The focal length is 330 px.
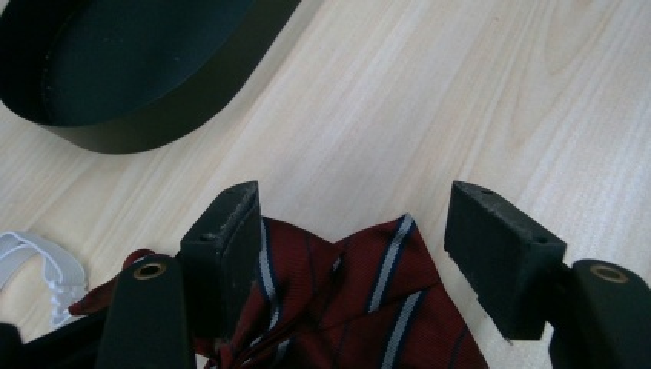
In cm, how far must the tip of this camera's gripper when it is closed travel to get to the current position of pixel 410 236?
3.4

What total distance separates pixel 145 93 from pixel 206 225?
15.1cm

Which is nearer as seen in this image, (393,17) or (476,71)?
(476,71)

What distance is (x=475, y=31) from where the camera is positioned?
166 mm

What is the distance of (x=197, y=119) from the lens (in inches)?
6.72

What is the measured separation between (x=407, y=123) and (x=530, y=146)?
2.07 inches

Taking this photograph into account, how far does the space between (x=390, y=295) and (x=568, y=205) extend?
7.9 cm

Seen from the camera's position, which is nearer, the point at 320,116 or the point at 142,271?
the point at 142,271

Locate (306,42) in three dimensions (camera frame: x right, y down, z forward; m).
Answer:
(-0.011, -0.079, 0.183)

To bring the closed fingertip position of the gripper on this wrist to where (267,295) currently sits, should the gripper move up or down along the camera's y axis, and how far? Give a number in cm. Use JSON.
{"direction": "down", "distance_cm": 3.4}

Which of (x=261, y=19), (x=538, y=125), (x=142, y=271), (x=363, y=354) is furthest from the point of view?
(x=261, y=19)

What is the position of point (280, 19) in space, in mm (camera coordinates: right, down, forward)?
(-25, -92, 184)

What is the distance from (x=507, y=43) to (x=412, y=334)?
5.55 inches

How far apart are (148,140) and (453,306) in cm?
16.1

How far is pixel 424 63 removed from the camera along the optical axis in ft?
0.54

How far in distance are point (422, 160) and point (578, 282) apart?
0.298 ft

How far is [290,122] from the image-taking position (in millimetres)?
167

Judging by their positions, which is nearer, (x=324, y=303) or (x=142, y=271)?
(x=142, y=271)

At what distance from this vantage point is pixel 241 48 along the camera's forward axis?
16.7cm

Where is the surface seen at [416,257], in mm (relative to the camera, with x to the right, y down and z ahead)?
(36, 28, 130)

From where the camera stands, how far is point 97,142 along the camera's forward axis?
0.17m

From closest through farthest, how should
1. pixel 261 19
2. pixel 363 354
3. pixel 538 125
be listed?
pixel 363 354
pixel 538 125
pixel 261 19

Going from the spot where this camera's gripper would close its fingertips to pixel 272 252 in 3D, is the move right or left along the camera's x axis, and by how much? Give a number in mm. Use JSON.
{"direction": "left", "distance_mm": 30}

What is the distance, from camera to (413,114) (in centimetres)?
15.7

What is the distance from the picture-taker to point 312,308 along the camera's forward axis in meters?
0.13

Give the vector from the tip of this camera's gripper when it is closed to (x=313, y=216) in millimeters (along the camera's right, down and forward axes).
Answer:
(-15, 6, 34)

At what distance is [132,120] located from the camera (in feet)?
0.50
